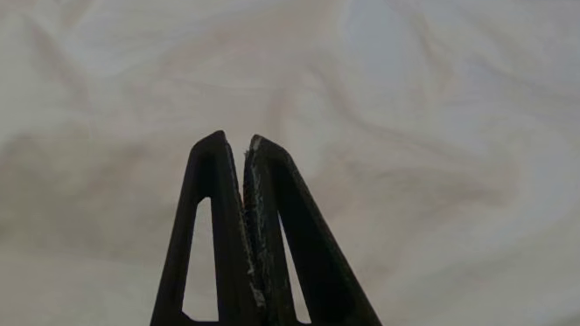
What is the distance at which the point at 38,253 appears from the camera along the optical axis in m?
0.26

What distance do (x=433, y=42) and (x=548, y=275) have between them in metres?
0.15

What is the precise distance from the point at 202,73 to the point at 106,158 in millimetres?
77

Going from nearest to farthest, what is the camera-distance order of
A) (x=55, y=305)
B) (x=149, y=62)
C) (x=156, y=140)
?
(x=55, y=305), (x=156, y=140), (x=149, y=62)

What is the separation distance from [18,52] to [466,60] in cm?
26.5

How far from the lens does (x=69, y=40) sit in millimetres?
325

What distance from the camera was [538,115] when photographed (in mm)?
340

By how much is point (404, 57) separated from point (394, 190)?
94mm

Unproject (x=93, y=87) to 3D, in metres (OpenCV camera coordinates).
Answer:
(-0.108, -0.041, 0.299)

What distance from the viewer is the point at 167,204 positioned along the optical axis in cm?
26.8

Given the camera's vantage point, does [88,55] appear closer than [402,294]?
No

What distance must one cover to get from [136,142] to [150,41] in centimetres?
8.0

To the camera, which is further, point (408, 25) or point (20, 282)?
point (408, 25)

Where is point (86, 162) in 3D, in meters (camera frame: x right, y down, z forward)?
(-0.103, 0.000, 0.273)

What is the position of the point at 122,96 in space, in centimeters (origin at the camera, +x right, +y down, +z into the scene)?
(-9.1, -3.6, 29.7)

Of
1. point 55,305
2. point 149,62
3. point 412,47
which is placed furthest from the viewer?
point 412,47

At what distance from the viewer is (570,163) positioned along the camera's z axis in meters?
0.33

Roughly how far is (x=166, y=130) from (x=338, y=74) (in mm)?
106

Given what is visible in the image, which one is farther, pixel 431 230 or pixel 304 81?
pixel 304 81

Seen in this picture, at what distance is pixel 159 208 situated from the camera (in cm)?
26.8

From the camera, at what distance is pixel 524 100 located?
0.34 meters

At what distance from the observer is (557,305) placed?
0.915ft

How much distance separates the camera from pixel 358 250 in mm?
275
